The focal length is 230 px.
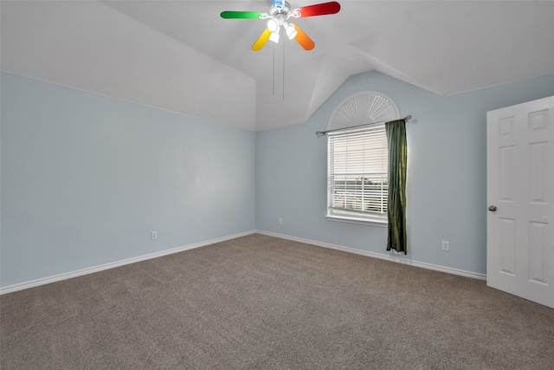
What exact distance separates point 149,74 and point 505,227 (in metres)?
4.79

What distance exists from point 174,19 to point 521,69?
3.87 meters

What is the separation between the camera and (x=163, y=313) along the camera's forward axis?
2.09 m

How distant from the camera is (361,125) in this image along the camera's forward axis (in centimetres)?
368

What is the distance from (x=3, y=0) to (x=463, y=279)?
18.3 feet

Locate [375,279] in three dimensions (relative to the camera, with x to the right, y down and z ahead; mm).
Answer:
(1216, 1168, 2811)

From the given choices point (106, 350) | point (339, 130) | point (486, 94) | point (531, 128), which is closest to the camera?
point (106, 350)

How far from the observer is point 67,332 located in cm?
181

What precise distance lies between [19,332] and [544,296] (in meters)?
4.68

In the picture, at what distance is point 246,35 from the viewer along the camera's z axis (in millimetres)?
2859

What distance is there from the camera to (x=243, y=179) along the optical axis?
201 inches

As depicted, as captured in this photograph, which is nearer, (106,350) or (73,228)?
(106,350)

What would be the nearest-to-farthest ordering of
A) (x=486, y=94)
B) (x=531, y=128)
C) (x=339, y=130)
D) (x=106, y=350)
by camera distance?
(x=106, y=350) → (x=531, y=128) → (x=486, y=94) → (x=339, y=130)

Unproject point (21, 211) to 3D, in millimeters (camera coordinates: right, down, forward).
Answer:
(-2866, 301, 2545)

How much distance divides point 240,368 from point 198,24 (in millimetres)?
3338

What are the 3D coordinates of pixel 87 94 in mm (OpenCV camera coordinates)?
(-2487, -1195, 2986)

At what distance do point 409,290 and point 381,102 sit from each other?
103 inches

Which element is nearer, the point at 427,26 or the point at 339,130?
the point at 427,26

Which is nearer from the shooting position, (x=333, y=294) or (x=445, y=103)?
(x=333, y=294)

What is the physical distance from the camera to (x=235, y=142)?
4.88 m

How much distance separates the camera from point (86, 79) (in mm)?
2859

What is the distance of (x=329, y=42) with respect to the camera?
293cm

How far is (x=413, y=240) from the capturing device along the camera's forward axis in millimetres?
3256
